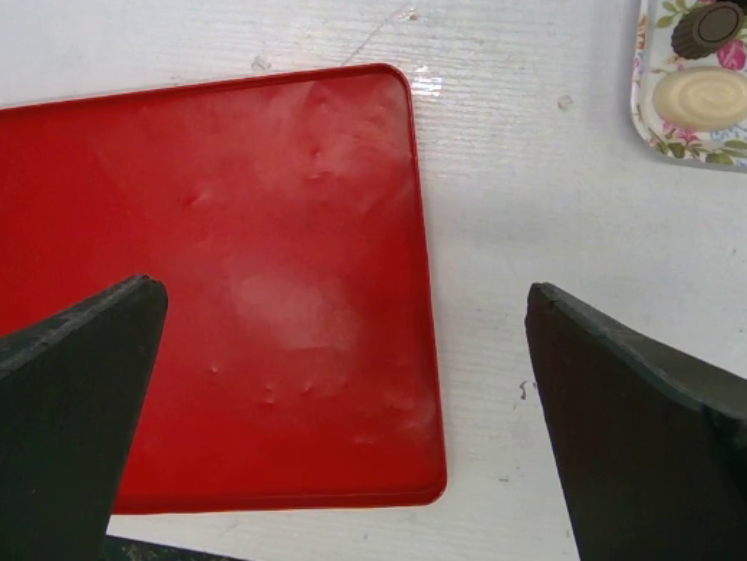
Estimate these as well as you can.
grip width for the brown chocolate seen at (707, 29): 1.8 centimeters
